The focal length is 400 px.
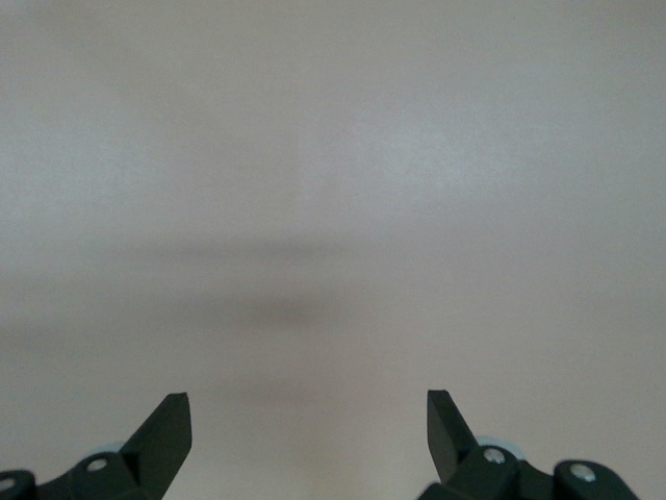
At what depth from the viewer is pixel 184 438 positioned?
0.15 m

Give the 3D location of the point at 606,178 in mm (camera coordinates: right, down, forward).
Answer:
(369, -100, 545)

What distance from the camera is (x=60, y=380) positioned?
63.9 cm

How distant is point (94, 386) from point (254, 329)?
283 mm

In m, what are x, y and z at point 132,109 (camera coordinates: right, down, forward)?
(-0.291, -0.203, 0.573)

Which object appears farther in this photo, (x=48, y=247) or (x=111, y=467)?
(x=48, y=247)

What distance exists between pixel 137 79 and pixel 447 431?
622 mm

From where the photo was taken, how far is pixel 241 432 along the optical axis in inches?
24.89

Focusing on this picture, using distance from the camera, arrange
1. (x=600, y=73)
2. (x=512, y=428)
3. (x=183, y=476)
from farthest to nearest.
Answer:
(x=183, y=476)
(x=512, y=428)
(x=600, y=73)

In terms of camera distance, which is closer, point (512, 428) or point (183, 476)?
point (512, 428)

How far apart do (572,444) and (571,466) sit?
630 millimetres

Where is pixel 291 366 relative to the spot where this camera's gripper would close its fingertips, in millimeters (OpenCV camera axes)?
(-56, 114, 448)

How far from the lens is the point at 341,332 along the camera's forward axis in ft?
1.97

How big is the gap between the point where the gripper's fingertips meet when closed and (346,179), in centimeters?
43.5

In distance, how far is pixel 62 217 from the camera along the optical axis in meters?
0.60

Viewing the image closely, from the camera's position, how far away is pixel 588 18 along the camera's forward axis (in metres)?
0.52

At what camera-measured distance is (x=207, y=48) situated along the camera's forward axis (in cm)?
55.4

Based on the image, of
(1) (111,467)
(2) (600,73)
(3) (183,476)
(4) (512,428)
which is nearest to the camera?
(1) (111,467)

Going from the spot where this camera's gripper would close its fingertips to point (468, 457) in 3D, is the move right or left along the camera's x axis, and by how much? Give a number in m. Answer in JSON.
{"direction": "right", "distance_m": 0.046}

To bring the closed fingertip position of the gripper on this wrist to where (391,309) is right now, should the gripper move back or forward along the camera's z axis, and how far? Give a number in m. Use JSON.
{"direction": "forward", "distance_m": 0.426}

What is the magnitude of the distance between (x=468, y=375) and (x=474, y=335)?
6.1cm

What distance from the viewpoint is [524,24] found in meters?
0.52

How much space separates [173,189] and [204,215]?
5.9 centimetres

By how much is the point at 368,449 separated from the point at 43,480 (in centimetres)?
54.5

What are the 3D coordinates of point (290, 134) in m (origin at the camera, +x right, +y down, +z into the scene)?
(-0.063, -0.163, 0.563)

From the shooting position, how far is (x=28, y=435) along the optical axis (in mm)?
655

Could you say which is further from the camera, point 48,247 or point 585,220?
point 48,247
